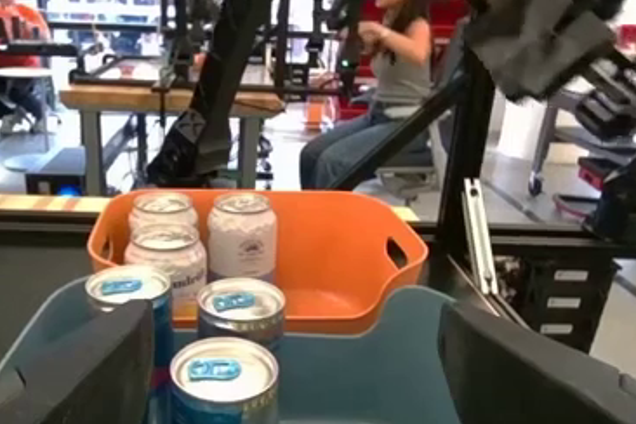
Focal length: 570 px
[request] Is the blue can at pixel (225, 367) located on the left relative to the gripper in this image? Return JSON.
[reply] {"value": true}
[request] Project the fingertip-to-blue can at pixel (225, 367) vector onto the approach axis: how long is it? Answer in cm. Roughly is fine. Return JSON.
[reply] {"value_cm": 14}
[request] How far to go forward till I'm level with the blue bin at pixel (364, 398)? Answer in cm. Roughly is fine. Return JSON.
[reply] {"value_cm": 27}
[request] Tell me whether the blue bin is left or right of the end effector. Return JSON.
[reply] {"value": "right"}
